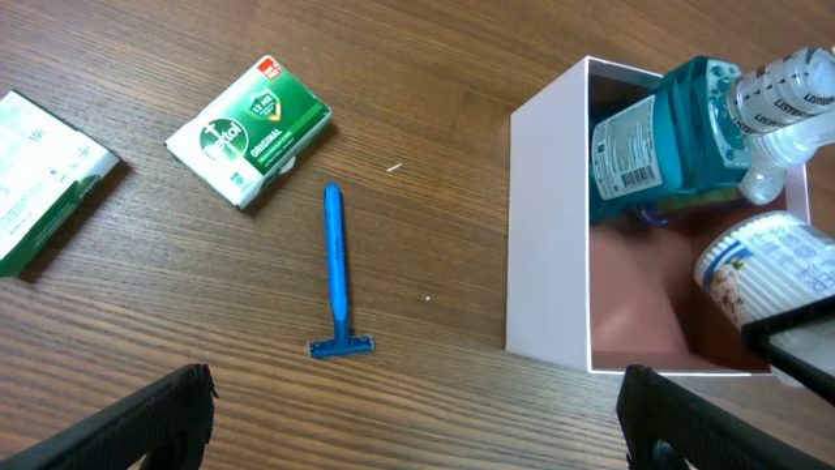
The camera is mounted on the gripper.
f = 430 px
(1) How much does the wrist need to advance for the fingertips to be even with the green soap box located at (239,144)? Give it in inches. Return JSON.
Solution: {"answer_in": 7.2}
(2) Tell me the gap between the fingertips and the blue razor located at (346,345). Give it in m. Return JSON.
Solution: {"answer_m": 0.190}
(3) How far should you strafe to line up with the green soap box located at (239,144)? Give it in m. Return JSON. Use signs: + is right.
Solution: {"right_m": -0.107}
